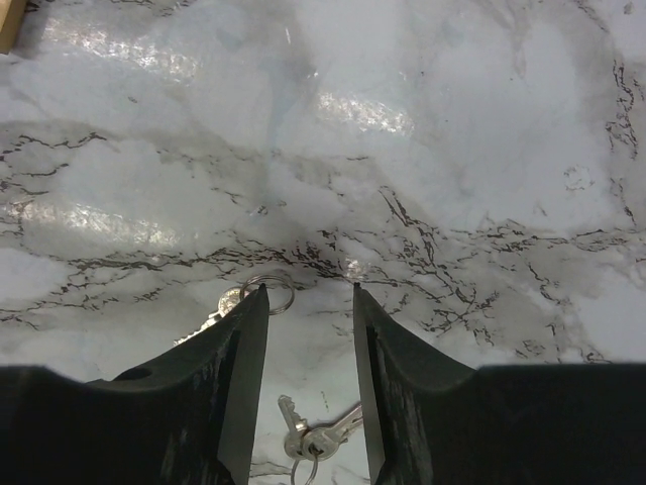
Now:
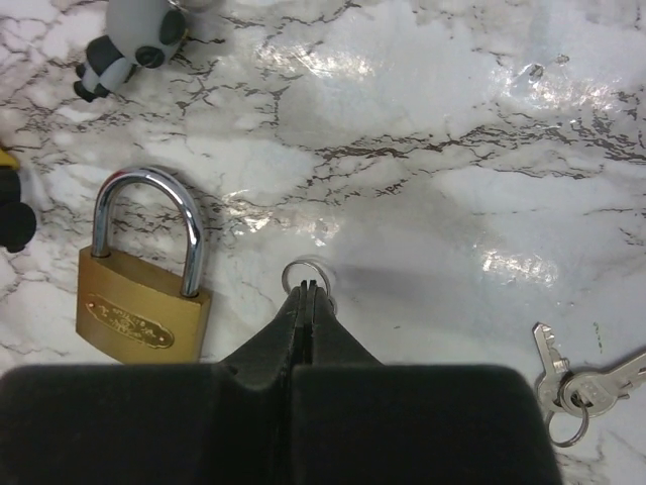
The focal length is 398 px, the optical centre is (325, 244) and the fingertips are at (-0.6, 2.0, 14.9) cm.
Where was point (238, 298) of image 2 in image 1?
out of view
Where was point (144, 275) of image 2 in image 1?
out of view
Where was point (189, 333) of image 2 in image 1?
out of view
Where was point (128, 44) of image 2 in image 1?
out of view
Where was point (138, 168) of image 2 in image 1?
out of view
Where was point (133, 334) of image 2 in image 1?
out of view
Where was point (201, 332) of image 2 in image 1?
out of view
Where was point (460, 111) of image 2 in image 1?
[205, 235]
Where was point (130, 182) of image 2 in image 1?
out of view
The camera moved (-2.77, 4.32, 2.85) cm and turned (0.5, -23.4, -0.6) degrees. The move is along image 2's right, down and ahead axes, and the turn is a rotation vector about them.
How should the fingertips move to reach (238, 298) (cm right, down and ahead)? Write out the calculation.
Same point in image 1: out of view, so can't triangulate
Depth: about 18.5 cm
Right of the camera = (x - centre x) * depth / focal length = (238 - 325) * 18.5 / 398 = -4.0 cm
Down from the camera = (y - centre y) * depth / focal length = (298 - 244) * 18.5 / 398 = 2.5 cm
Offset = (right, down, depth) - fingertips = (-4.0, 2.5, 18.5) - (-0.6, 2.0, 14.9) = (-3.4, 0.5, 3.6) cm
If I closed now, would that point be between the fingertips? no
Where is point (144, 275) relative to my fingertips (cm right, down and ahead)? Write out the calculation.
Same point in image 1: out of view, so can't triangulate
Depth: about 18.2 cm
Right of the camera = (x - centre x) * depth / focal length = (144 - 325) * 18.2 / 398 = -8.3 cm
Down from the camera = (y - centre y) * depth / focal length = (275 - 244) * 18.2 / 398 = 1.4 cm
Offset = (right, down, depth) - fingertips = (-8.3, 1.4, 18.2) - (-0.6, 2.0, 14.9) = (-7.7, -0.6, 3.3) cm
If I closed now, would that point be between the fingertips? no
